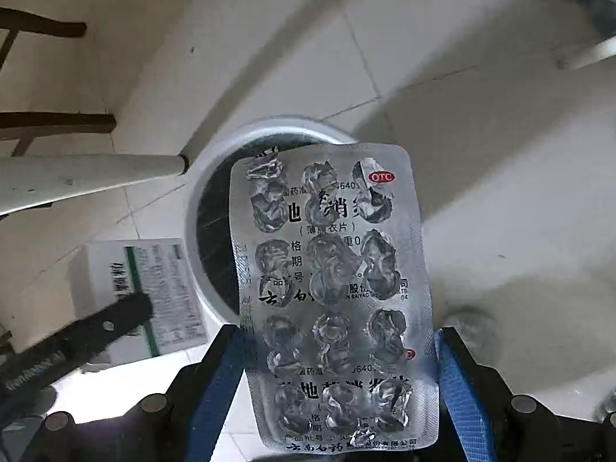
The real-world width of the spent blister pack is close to 0.060 metres.
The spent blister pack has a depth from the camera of 0.108 metres.
